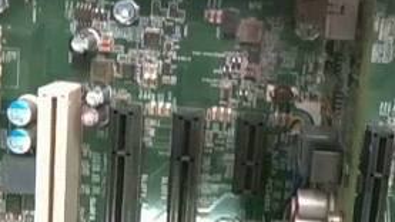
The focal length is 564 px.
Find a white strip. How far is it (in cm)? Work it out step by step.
Position in the image: (57, 214)
Opposite edges: (35, 213), (77, 214)
Apparent size = sqrt((77 - 35)^2 + (214 - 213)^2) = 42 px
Actual size: about 1.4 cm
Distance from the camera = focal length * actual size / apparent size = 564 * 1.4 / 42 = 18.8 cm
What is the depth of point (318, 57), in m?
0.18
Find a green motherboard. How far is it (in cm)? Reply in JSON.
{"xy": [177, 43], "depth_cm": 18.2}
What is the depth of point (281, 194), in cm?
19.0
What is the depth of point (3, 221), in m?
0.19
